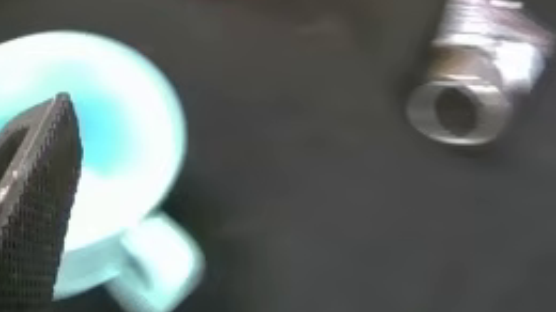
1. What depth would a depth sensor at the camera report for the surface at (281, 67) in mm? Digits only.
382
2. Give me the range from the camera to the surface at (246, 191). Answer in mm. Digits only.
344
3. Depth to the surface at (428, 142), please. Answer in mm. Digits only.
389
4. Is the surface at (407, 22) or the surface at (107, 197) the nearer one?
surface at (107, 197)
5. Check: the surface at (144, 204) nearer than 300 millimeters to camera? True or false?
True.
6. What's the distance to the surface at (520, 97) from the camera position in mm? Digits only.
422
